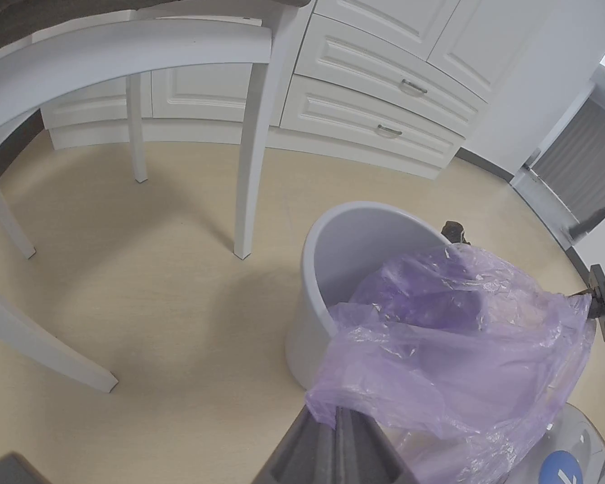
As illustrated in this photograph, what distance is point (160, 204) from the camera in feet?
1.72

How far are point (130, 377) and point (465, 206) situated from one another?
1.34 m

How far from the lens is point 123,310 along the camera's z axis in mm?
342

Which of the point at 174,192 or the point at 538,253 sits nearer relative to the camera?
the point at 174,192

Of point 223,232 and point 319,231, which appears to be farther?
point 223,232

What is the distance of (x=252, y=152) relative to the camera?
1.015ft

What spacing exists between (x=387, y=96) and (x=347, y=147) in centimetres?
23.6

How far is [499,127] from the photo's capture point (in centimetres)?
141.6

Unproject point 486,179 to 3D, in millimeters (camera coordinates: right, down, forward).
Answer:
(1473, -565, 1554)

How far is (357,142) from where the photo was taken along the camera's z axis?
2.785 ft

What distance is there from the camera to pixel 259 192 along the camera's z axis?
25.07 inches

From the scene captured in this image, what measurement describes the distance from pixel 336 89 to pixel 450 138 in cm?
56.2

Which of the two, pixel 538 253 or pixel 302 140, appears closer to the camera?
pixel 302 140

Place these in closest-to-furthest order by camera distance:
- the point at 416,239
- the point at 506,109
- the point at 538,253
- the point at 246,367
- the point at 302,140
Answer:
the point at 416,239 → the point at 246,367 → the point at 302,140 → the point at 538,253 → the point at 506,109

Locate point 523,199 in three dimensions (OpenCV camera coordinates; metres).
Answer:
(2.204, -0.522, 1.760)

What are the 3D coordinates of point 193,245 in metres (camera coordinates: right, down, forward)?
(-0.225, 0.003, 0.468)

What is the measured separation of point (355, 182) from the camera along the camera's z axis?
807 mm

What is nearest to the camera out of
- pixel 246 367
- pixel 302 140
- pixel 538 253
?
pixel 246 367

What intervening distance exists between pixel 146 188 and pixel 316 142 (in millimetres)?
572

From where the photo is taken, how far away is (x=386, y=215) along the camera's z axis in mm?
291

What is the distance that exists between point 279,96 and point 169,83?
324 millimetres

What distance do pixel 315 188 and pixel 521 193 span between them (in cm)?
251.9

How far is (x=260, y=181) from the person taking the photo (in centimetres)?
67.3
